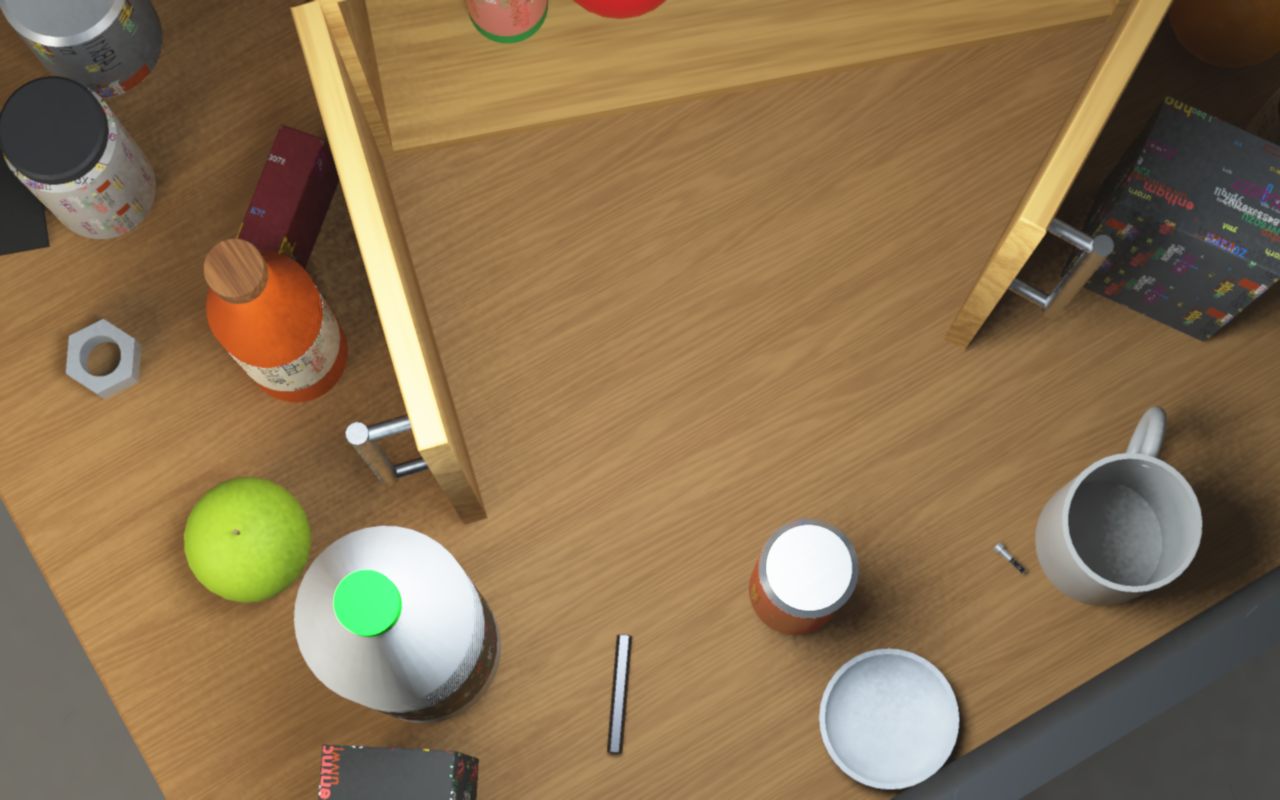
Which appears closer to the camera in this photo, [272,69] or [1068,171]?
[1068,171]

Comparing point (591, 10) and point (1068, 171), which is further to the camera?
point (591, 10)

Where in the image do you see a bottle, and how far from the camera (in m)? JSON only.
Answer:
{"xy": [397, 625], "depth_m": 1.147}

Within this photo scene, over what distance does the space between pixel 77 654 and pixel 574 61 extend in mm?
1031

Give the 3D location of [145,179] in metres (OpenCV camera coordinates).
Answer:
(-0.289, -0.129, 1.445)

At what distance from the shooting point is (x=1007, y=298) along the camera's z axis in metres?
1.469

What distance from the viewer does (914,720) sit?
4.673 feet

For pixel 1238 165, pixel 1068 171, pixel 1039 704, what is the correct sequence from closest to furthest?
1. pixel 1068 171
2. pixel 1238 165
3. pixel 1039 704

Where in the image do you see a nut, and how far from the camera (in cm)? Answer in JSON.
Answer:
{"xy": [84, 347], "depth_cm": 145.0}

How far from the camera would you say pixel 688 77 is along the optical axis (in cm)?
147.6

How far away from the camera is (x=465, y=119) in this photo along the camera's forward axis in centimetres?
147.2

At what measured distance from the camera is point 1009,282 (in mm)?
1276

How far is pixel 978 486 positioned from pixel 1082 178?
0.649 ft

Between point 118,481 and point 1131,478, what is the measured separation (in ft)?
1.935

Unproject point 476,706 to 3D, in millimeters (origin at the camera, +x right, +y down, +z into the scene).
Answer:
(-95, 177, 1430)

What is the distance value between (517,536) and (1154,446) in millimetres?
369

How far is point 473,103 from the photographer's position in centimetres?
147.3

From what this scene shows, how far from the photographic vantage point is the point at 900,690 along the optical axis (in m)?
1.427

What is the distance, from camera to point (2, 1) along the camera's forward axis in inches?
54.62
